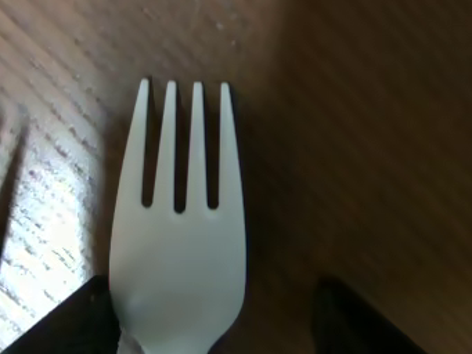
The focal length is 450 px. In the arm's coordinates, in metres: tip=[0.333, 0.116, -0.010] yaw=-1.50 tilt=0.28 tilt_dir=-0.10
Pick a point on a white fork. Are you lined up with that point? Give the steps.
White fork: at (177, 268)
Going straight down, the gripper lands at: (207, 300)
Error right in the picture ≈ -0.005 m
Error up in the picture ≈ 0.009 m
Picture right, in the arm's axes = (cos(yaw), sin(yaw)) = (cos(-1.50), sin(-1.50)) = (0.071, -0.997)
Picture up, in the arm's axes = (-sin(yaw), cos(yaw)) = (0.997, 0.071)
Move = error right * picture right + error up * picture up = -0.005 * (0.071, -0.997) + 0.009 * (0.997, 0.071) = (0.009, 0.006) m
Goal = tip + move = (0.333, 0.116) + (0.009, 0.006) = (0.342, 0.122) m
Distance to move = sqrt(0.009^2 + 0.006^2) = 0.011 m
Lined up (within 0.02 m)? 0.011 < 0.02, so yes
